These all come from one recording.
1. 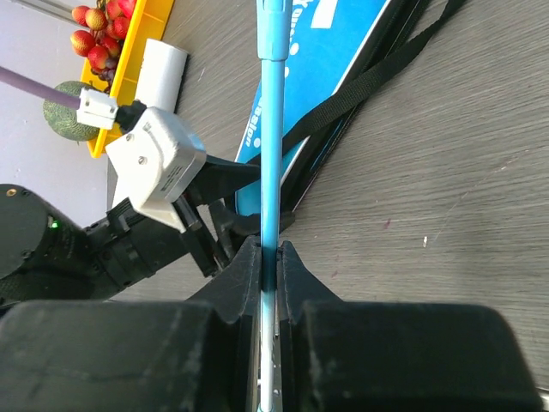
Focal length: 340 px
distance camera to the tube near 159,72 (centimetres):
52.4
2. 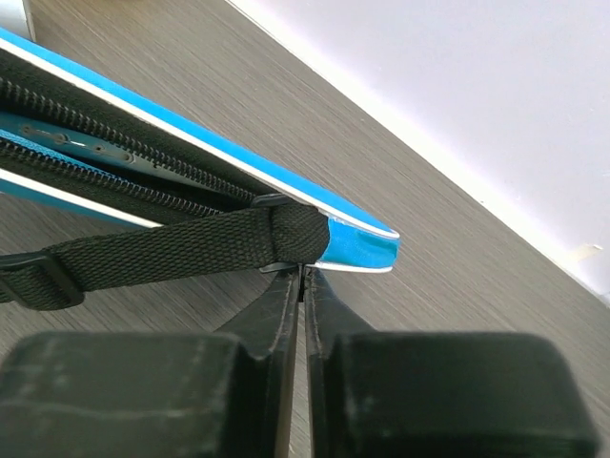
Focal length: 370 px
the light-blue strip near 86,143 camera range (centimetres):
11.4
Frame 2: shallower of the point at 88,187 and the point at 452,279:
point at 88,187
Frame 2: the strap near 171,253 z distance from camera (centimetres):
11.4
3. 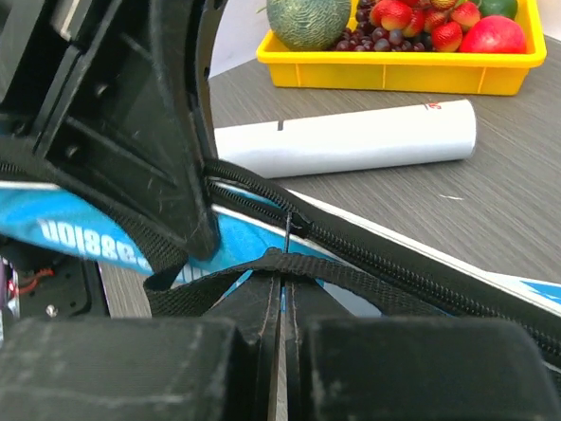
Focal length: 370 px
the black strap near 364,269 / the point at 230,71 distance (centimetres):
58.0
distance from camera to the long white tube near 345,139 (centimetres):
40.4
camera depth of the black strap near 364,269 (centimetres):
12.9
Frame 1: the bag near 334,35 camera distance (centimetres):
29.8
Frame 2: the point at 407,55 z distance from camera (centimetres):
47.6
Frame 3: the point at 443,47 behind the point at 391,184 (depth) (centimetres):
7.1
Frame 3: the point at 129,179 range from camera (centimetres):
15.9
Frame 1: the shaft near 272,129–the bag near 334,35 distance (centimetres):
24.2
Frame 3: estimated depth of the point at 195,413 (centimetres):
3.6
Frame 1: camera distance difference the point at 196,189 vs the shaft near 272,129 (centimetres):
21.1
